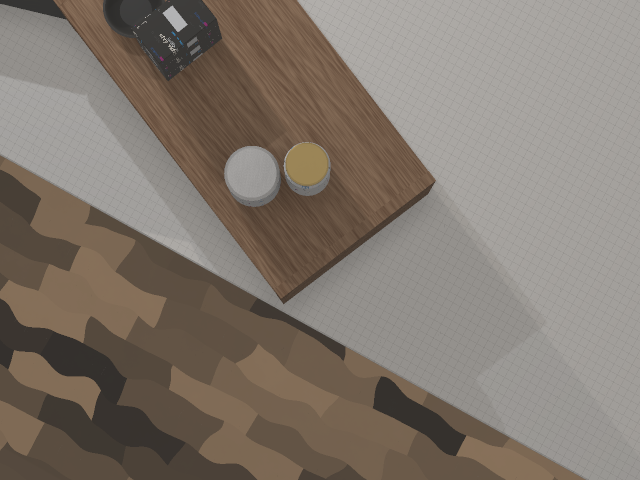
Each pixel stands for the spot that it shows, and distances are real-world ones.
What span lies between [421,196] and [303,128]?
237 mm

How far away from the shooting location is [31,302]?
4180 millimetres

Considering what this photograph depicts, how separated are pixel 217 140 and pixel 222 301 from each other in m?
1.126

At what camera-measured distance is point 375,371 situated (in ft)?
13.686

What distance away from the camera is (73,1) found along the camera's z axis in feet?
10.154

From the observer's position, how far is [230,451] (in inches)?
163.87

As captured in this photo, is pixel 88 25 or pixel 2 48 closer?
pixel 88 25

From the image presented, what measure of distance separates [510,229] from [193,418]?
106.6cm

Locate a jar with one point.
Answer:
(307,168)

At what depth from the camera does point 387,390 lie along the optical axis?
13.679 feet

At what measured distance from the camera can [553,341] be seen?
3.294 meters

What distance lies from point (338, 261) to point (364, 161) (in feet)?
0.777

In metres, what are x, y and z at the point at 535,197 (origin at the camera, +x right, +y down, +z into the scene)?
(0.320, -0.063, 3.307)

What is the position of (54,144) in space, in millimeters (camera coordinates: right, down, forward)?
(-395, -142, 3312)

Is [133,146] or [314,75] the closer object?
[314,75]

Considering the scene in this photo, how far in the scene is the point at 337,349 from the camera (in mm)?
4174

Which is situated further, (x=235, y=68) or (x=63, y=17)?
(x=63, y=17)

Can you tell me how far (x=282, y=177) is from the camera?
3.080m
